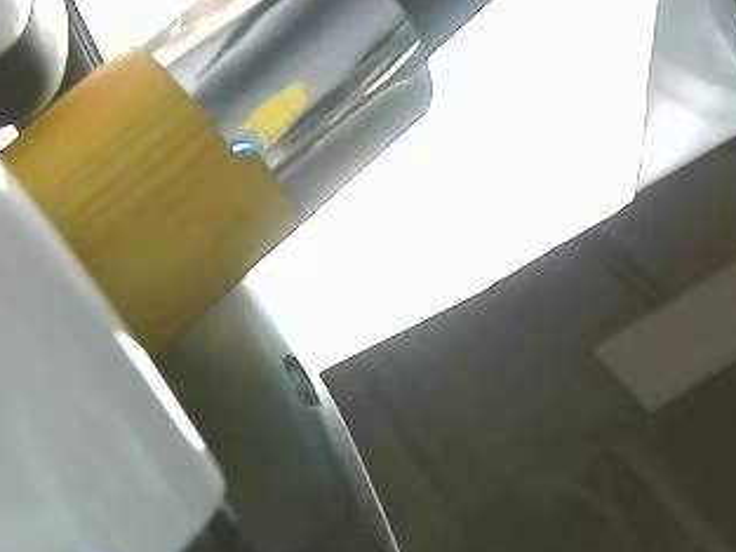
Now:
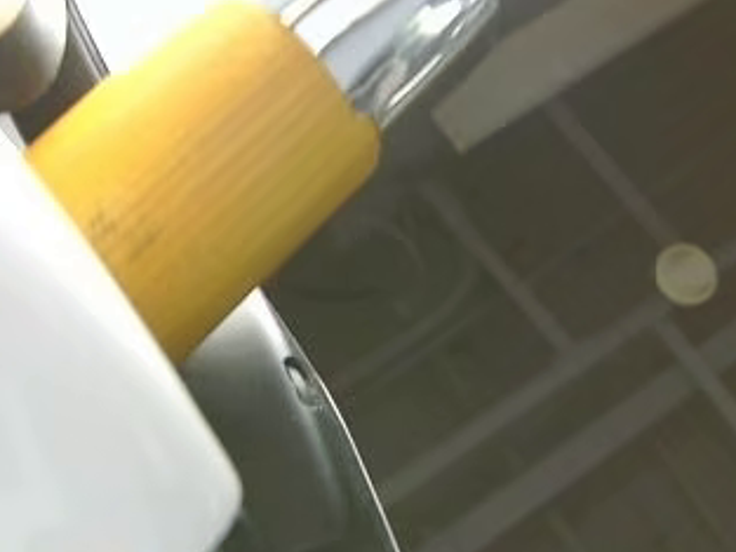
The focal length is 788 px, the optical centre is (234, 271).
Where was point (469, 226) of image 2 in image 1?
[679, 497]
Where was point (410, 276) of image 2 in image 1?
out of view
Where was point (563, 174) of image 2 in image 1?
out of view
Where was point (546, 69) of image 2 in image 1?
out of view
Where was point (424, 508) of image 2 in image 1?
out of view
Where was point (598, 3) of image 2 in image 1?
out of view
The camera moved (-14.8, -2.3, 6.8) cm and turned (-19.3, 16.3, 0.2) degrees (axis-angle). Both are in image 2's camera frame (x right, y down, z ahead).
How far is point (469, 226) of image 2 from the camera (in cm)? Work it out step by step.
Same point in image 1: (679, 497)
Lens distortion: too large to triangulate
Estimated depth ~ 239.2 cm
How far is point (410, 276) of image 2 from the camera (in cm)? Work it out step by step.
Same point in image 1: out of view, so can't triangulate
Estimated depth ~ 238.8 cm
